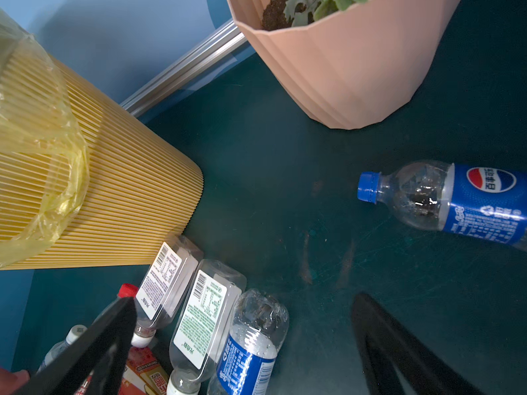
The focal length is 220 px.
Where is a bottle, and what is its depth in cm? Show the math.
Position in the image: (259, 327)
Edges: (227, 340), (276, 356)
Size in the image = sqrt((276 - 227)^2 + (356 - 340)^2) = 52 px
Actual size ≈ 5.4 cm
Distance = focal length * actual size / size in the image = 220 * 5.4 / 52 = 22.8 cm
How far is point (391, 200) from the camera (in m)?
0.214
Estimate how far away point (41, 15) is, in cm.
35.7
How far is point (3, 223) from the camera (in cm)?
19.7
